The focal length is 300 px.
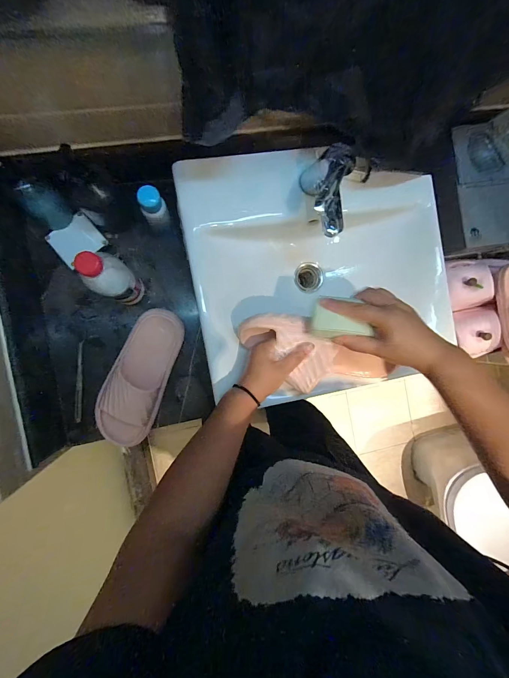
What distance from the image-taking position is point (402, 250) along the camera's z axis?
0.586 m

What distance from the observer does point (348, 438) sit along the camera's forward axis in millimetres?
1309

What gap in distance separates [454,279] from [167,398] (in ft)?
2.115

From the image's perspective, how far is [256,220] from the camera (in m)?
0.532

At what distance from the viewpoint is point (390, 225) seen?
584mm

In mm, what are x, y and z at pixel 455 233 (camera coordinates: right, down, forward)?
(384, -201, 568)

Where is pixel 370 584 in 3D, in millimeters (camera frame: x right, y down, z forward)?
(80, 169, 205)

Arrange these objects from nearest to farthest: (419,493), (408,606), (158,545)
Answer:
(408,606), (158,545), (419,493)

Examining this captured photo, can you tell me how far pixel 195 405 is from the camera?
64.3cm

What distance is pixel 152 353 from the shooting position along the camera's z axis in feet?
1.827

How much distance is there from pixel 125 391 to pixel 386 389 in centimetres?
120.7

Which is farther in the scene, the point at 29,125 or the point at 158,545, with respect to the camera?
the point at 29,125

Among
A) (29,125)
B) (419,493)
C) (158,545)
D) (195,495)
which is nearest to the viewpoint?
(158,545)

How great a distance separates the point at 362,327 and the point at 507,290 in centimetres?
40.7

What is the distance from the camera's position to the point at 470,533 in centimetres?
88.5

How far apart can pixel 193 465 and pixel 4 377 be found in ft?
1.130

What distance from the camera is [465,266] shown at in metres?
0.638

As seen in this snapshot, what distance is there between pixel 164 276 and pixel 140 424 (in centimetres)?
29.5

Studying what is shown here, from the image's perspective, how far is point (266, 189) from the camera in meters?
0.519

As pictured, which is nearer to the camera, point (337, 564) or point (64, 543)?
point (337, 564)

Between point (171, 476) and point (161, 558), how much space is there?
0.095 meters

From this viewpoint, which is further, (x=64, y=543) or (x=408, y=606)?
(x=64, y=543)

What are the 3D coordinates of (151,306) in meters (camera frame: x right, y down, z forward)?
(-0.213, -0.067, 0.615)
